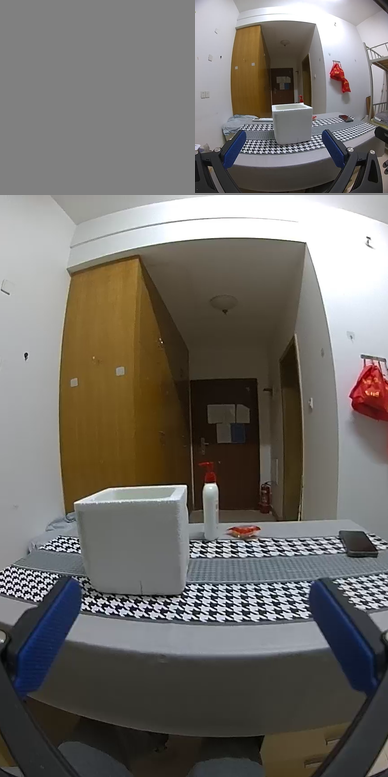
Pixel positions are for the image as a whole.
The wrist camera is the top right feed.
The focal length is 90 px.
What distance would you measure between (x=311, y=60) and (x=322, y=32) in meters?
0.856

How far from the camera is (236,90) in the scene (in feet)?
5.047

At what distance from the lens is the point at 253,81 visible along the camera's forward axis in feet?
5.182

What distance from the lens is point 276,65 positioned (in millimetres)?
4091

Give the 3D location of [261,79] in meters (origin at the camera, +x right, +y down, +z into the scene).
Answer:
(-0.658, -0.381, 1.950)

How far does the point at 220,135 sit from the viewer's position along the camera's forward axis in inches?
39.42

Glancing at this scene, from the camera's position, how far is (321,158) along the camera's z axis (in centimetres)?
26.2

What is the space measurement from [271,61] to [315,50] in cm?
265.7

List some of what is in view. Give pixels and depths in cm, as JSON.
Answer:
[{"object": "remote", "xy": [263, 119], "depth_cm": 70.2}, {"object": "white foam box", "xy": [292, 124], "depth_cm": 37.1}, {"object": "blue-grey cloth", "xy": [234, 123], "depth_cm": 121.9}, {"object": "table", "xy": [283, 162], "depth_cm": 25.5}]

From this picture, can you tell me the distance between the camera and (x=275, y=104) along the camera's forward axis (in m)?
4.165

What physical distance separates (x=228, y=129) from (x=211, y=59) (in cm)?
109.0

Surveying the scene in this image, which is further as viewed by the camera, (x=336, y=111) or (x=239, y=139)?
(x=336, y=111)

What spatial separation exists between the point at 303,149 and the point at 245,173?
0.832 feet

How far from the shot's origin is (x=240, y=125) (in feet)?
3.816

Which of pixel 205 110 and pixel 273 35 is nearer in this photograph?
pixel 205 110

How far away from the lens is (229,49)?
1.345 m

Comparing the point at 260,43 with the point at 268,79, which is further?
the point at 268,79

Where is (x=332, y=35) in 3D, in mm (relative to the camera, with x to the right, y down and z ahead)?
(987, -1427, 1631)
